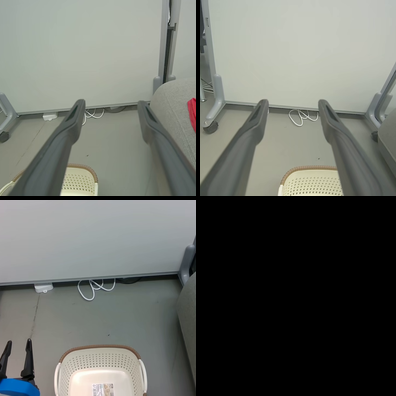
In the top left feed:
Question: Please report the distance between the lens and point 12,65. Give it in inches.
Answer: 29.9in

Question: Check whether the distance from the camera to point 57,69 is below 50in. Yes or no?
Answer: yes

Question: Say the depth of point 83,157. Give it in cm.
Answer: 64.6cm

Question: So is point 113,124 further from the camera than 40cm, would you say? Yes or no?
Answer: yes

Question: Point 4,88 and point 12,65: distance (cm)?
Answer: 17.9cm

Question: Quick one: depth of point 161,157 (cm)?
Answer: 6.2cm

